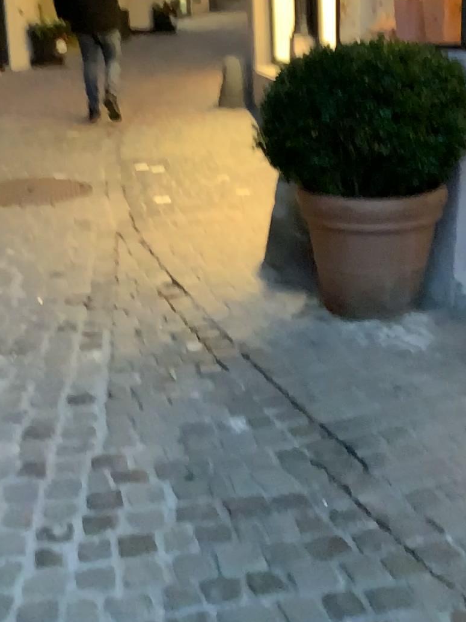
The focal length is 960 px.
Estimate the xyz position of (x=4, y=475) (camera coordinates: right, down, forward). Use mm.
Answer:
(-590, 421, 2531)

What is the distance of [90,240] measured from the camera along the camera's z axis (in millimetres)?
4656

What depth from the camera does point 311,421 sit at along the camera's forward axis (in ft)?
9.28

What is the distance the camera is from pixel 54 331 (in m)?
3.53

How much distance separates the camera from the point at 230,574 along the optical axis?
7.00ft

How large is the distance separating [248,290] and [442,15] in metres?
1.33

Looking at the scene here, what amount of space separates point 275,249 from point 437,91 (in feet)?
4.03

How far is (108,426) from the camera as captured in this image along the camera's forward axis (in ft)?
9.21

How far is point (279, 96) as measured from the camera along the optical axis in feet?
10.7

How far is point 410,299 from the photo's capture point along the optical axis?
364 cm

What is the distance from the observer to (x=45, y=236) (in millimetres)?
4743

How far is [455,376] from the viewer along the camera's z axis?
3.11 meters

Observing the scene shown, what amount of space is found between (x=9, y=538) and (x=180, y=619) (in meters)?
0.50

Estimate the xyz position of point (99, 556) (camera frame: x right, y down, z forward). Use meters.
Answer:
(-0.30, 0.54, 2.20)

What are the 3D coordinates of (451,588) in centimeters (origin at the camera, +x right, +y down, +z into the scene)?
(45, 57, 210)
